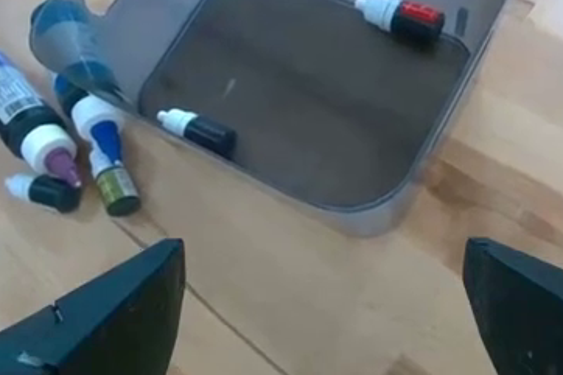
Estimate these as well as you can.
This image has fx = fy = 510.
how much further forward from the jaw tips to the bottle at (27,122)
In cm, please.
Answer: 18.8 centimetres in the pointing direction.
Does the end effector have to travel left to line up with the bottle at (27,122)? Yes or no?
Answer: Yes
